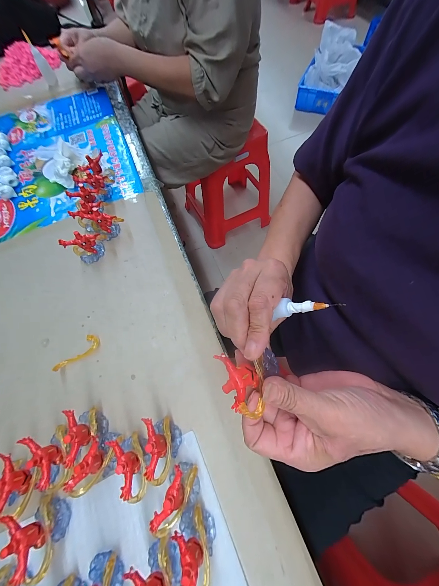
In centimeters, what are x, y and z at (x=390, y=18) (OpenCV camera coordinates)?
(13.9, -22.3, 17.7)

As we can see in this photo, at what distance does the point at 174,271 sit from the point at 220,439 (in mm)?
226

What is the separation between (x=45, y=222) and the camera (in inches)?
14.84

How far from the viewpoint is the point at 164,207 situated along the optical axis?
1.288ft

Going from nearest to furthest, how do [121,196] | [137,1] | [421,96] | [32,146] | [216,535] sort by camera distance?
[421,96] < [216,535] < [121,196] < [32,146] < [137,1]

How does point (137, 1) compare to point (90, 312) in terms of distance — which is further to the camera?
point (137, 1)

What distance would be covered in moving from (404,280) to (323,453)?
14.7 cm

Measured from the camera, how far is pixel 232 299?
0.18m

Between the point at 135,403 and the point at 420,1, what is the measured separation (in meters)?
0.43

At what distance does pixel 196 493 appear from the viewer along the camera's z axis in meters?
0.22

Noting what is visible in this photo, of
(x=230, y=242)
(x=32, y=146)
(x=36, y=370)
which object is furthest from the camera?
(x=230, y=242)

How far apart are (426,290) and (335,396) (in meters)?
0.11

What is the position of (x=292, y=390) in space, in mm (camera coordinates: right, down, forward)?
(58, 78, 173)

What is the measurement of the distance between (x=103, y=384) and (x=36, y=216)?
12.94 inches

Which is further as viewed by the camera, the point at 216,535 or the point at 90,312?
the point at 90,312

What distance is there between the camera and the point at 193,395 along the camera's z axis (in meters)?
0.26

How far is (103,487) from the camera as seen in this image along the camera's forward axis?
226 millimetres

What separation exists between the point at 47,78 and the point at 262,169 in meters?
0.73

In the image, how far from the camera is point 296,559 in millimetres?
207

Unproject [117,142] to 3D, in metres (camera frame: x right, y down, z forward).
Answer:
(-0.209, -0.308, 0.446)

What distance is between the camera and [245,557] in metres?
0.20

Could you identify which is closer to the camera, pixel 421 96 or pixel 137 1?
pixel 421 96

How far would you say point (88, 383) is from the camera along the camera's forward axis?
27.2 cm
